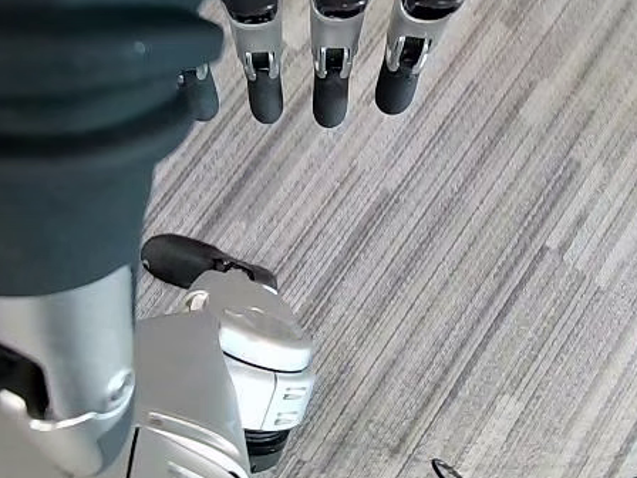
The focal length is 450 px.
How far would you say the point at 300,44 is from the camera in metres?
0.620

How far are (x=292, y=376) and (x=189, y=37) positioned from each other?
11.55 inches

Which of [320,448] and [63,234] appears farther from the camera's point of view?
[320,448]

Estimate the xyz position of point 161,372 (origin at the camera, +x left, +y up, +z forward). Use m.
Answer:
(0.069, -0.059, 0.195)

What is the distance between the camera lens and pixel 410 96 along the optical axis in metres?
0.179

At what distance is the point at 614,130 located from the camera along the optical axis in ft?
2.315

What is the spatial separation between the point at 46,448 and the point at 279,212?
1.739 feet

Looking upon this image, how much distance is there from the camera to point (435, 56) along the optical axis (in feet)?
2.159

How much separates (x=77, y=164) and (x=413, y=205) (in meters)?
0.615

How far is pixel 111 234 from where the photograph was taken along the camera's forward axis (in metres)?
0.067

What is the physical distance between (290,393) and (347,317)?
0.998 ft

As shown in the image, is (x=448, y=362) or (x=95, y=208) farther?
(x=448, y=362)

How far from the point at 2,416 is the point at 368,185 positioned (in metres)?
0.548

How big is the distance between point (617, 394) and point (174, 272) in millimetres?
669

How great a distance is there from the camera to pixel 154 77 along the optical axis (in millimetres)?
58

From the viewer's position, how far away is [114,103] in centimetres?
5.5

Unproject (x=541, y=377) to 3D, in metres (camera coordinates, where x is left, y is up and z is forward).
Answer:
(-0.320, -0.200, 0.676)

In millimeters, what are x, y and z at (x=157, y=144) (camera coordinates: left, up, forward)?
(23, 14, 63)

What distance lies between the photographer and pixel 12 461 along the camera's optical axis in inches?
4.62

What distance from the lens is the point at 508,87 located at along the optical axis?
67.7 cm

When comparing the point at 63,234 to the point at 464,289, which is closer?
the point at 63,234
